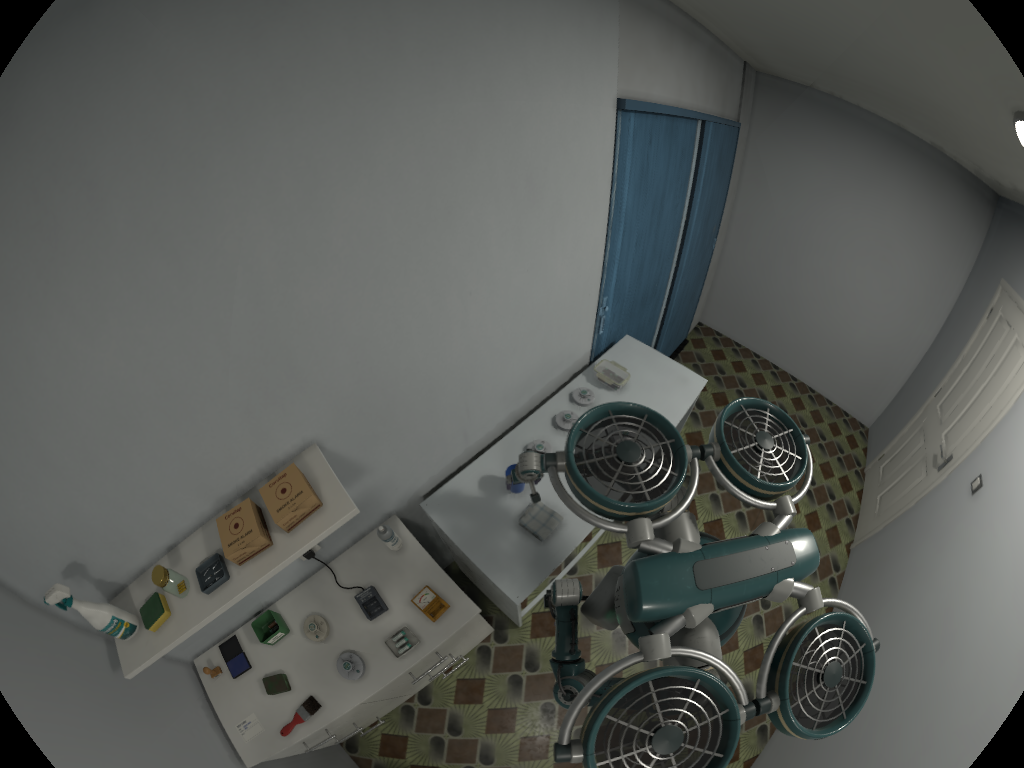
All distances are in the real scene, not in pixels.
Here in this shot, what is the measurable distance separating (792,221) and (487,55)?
9.679 ft

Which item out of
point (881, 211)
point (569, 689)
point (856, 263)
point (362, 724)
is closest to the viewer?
point (569, 689)

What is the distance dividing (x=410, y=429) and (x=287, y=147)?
842 mm

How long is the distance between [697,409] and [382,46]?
2930 mm

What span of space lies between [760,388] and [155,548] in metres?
3.915

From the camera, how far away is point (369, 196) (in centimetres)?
61.2

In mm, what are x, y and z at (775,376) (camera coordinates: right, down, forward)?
(2569, -73, 2858)

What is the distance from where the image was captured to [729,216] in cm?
255.6

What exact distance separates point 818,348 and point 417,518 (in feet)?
11.708

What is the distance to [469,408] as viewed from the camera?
1.250 metres

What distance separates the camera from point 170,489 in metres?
0.530

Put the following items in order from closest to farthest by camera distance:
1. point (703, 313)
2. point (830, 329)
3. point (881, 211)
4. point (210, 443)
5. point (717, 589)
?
point (717, 589)
point (210, 443)
point (881, 211)
point (830, 329)
point (703, 313)

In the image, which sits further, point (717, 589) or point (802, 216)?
point (802, 216)

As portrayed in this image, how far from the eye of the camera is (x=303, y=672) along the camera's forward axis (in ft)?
2.561

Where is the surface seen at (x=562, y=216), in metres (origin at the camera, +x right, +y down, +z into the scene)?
(0.163, -0.540, 1.068)

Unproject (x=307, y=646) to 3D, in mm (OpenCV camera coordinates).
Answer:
(-693, 889, 850)

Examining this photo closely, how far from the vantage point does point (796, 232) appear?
7.146 ft

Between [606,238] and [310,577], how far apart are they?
1.716m

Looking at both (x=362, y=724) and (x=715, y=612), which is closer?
(x=715, y=612)

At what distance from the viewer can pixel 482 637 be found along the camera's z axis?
146.2 centimetres

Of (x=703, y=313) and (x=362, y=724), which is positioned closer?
(x=362, y=724)

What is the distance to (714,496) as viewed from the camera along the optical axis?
2.102 metres

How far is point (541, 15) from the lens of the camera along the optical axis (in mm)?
564
